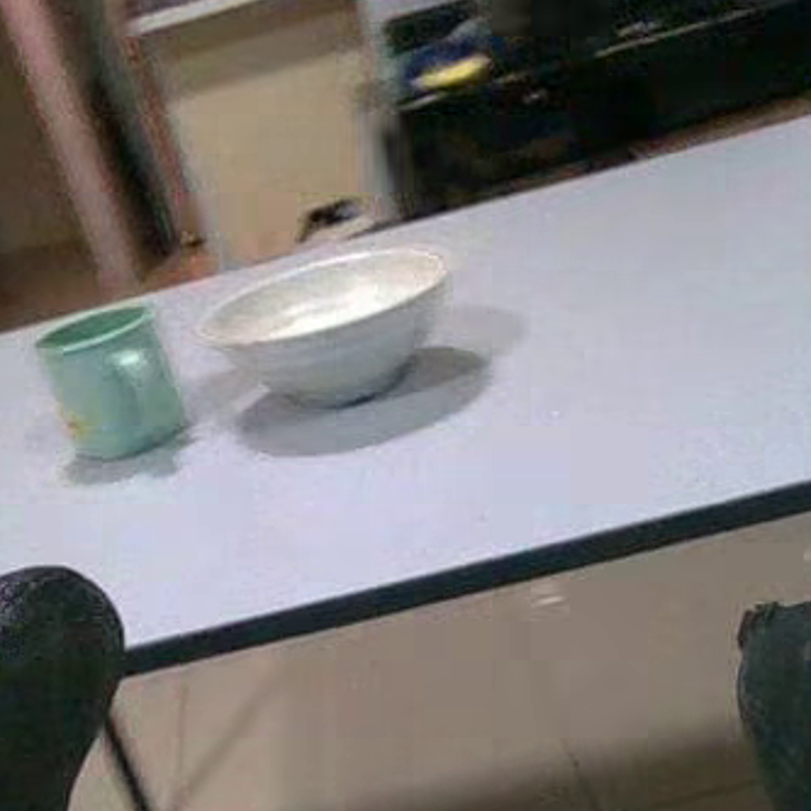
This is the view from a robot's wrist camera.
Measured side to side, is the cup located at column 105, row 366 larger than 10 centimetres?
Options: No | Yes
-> No
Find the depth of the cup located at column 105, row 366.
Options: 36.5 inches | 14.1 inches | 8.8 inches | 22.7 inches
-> 22.7 inches
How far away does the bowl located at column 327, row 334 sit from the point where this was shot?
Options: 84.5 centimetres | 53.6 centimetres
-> 53.6 centimetres
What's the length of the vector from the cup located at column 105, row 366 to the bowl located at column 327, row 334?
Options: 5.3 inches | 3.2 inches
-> 5.3 inches
